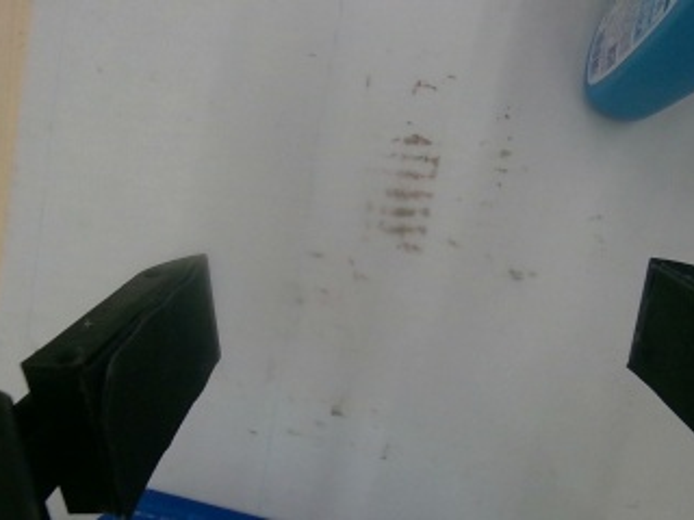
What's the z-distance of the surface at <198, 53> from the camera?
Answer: 0.308 m
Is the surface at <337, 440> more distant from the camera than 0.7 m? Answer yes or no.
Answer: No
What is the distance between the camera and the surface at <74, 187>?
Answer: 0.325 m
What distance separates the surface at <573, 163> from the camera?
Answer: 0.279 m
